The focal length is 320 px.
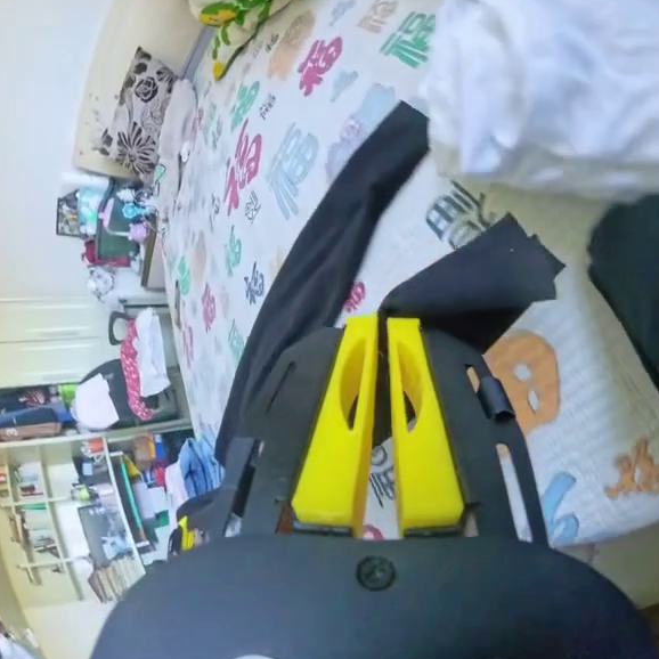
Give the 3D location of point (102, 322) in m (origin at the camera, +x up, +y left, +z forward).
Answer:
(0.044, 1.612, 1.986)

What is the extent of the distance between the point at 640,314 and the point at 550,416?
4.32 inches

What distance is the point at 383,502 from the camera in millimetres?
322

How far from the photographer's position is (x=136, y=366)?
153.5 centimetres

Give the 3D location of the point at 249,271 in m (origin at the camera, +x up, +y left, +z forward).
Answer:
(0.098, 0.140, 0.545)

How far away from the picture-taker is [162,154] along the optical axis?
3.899 feet

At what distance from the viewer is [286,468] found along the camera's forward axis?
0.070 metres

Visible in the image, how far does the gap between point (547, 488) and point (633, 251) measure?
0.589ft

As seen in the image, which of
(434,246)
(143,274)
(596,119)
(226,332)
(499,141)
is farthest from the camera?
(143,274)

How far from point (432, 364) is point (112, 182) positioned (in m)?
2.018

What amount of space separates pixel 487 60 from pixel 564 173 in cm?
7.4

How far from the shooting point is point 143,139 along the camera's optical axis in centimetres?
118.2

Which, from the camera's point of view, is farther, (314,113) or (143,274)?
(143,274)

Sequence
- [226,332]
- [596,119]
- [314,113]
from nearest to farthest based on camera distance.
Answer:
[596,119]
[314,113]
[226,332]

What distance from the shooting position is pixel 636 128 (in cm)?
7.7

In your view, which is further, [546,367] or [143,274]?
[143,274]

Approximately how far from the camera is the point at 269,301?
0.463 meters

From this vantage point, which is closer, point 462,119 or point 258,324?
point 462,119

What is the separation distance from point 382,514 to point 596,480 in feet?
0.766

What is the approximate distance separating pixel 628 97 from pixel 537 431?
0.216 m

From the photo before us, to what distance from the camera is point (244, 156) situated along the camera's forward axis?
575 mm

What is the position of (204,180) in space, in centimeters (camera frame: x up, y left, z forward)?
(40.2, 35.7, 80.8)

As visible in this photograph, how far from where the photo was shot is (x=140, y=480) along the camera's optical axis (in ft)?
6.548
